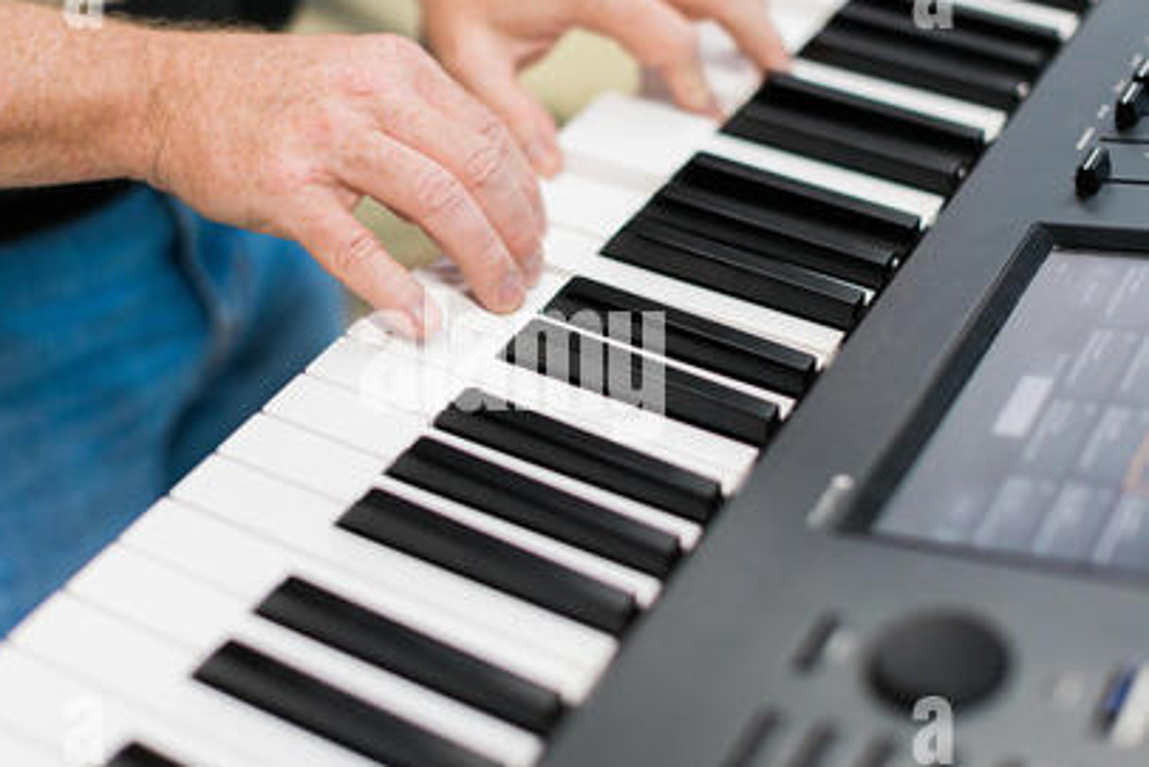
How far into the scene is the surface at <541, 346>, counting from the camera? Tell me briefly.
Depth: 734 mm.
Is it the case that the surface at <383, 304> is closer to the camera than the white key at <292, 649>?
No
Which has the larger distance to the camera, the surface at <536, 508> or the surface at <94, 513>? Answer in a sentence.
The surface at <94, 513> is further away.
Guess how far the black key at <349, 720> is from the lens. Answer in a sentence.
Its depth is about 625 mm.
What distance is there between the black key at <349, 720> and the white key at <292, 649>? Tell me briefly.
Roughly 30 mm.
